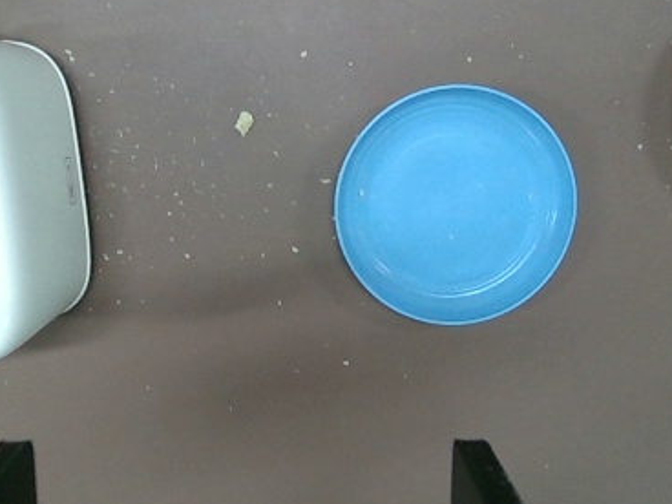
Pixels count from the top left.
Relative to the camera, the spot at 382,422 sits at a depth of 64.4 centimeters.
The camera's distance to the spot at 307,174 comes out to 59.4 centimeters.
The range from the camera to the spot at 667,360 is 64.3 centimeters.
Straight-line distance, the spot at 382,422 to the spot at 357,481: 6.0 centimeters.
